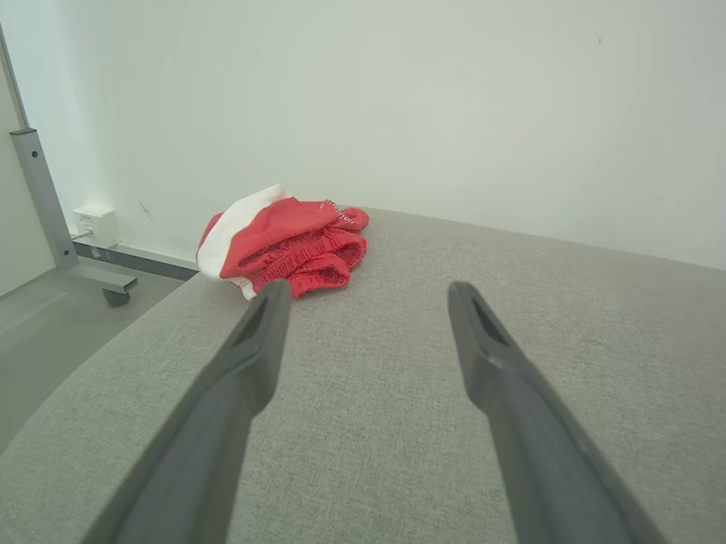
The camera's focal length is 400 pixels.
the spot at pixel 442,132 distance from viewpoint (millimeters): 670
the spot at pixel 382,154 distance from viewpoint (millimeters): 711
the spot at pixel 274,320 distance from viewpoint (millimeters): 91
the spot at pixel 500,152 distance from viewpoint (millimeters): 659
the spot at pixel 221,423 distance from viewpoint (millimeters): 68
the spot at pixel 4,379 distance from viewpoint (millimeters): 688
